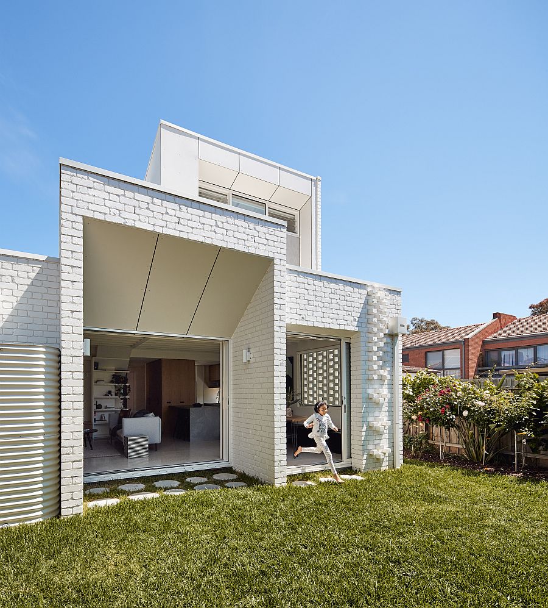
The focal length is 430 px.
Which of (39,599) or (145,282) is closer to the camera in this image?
(39,599)

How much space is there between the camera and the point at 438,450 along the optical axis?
10.6 meters

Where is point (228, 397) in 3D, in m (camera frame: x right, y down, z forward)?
(-0.94, 1.93, 8.85)

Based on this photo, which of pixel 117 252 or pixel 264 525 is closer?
pixel 264 525

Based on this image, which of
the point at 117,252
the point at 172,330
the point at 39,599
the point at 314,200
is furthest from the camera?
the point at 314,200

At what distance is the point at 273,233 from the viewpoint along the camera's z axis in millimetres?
7746

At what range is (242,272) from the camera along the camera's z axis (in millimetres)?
7730

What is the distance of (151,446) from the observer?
1127 centimetres

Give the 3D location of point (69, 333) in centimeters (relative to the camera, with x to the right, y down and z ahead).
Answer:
(-269, 39, 567)

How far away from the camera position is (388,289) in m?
9.67

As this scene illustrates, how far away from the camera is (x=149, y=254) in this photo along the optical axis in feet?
22.1

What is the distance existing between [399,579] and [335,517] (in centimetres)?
172

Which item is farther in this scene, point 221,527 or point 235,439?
point 235,439

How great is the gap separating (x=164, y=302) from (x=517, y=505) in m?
6.28

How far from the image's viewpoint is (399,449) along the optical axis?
351 inches

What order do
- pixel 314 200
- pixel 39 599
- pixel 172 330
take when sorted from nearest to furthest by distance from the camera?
1. pixel 39 599
2. pixel 172 330
3. pixel 314 200

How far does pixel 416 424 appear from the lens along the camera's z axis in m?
11.0

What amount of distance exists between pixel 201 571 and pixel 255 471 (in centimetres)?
372

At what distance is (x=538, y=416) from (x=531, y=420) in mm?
190

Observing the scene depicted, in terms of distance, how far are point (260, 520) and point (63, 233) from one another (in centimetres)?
450

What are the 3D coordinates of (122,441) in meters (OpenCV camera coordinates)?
(-3.73, 3.36, 10.59)

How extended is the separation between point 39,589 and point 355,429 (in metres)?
6.25

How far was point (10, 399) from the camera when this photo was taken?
17.4 feet
